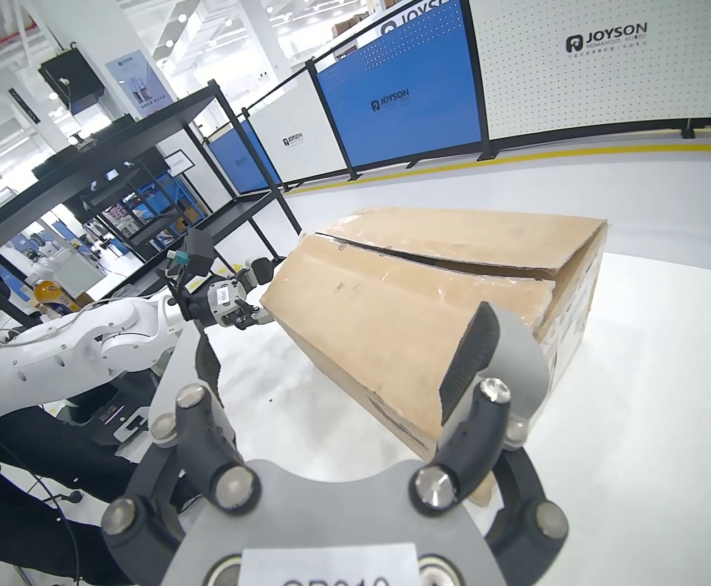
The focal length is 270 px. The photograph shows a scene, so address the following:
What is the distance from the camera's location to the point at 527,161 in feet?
5.880

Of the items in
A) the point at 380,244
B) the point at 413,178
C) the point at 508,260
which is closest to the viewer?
the point at 508,260

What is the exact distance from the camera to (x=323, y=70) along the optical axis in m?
2.411

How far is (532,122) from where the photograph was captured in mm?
1786

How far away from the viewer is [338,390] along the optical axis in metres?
0.412

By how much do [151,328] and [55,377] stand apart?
0.445 ft

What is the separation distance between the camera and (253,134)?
3452 millimetres

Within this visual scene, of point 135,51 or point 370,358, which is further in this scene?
point 135,51

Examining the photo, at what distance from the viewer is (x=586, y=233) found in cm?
20.4

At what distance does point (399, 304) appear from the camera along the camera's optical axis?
0.235 m

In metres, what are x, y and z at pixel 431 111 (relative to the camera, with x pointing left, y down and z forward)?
(-0.728, -1.571, 2.154)

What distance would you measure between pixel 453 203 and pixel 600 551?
1900 mm

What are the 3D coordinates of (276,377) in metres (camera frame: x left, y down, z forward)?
(0.125, 0.145, 0.485)

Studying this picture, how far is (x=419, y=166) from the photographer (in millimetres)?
2500

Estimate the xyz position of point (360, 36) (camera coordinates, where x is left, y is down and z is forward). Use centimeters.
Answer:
(-12.5, -213.4, 200.8)

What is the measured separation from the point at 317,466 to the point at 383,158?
297.4 centimetres

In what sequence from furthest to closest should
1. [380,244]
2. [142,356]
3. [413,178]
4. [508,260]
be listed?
[413,178], [142,356], [380,244], [508,260]

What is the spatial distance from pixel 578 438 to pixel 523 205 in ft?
5.340

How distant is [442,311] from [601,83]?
232.6 centimetres

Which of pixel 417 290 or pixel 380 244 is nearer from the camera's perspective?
pixel 417 290

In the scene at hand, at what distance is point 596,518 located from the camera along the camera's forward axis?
0.673 ft

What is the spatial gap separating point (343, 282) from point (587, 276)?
22.7cm
